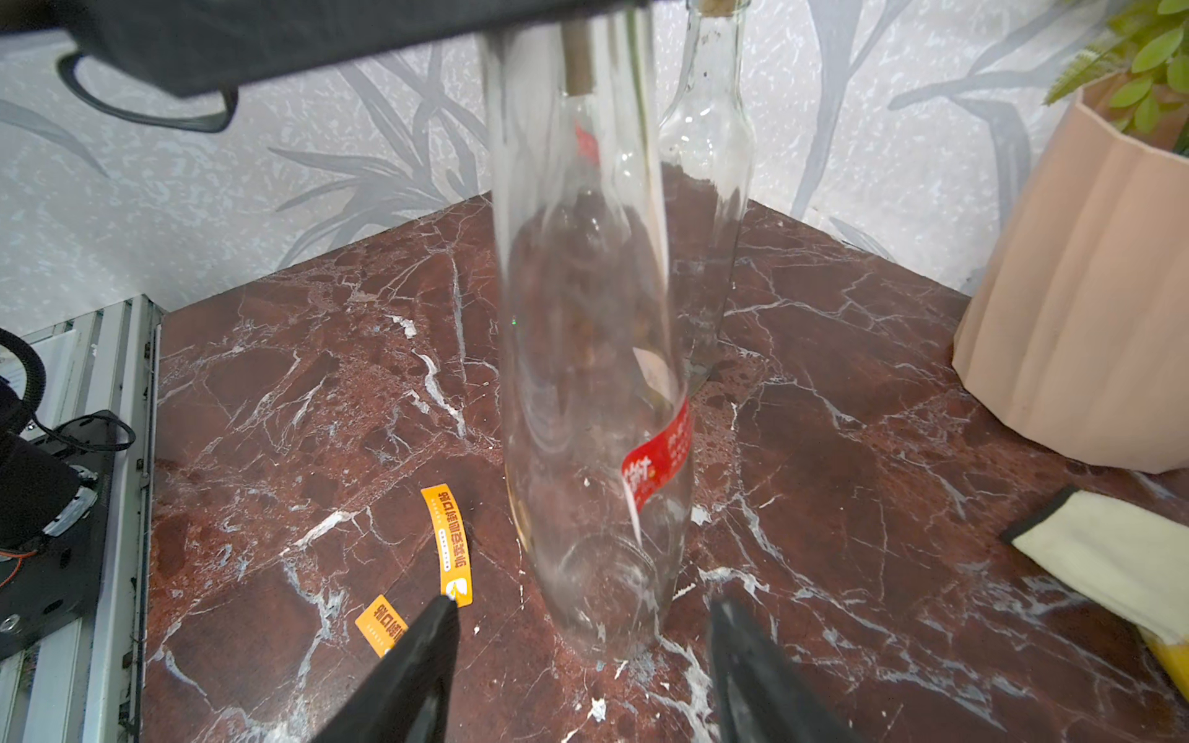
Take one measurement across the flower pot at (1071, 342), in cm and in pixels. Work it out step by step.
Actual size ≈ 21.2 cm
Opposite edges: (1071, 105), (1071, 457)
Apparent size = 457 - 105 = 352 px
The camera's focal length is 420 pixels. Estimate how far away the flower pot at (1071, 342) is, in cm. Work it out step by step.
Distance from the camera = focal length · actual size / apparent size = 420 · 21.2 / 352 = 25.3 cm
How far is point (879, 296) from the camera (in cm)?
42.6
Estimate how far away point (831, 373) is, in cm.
36.5
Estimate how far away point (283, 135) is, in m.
0.530
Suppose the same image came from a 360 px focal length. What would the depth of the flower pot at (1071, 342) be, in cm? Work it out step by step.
Distance from the camera = focal length · actual size / apparent size = 360 · 21.2 / 352 = 21.7 cm
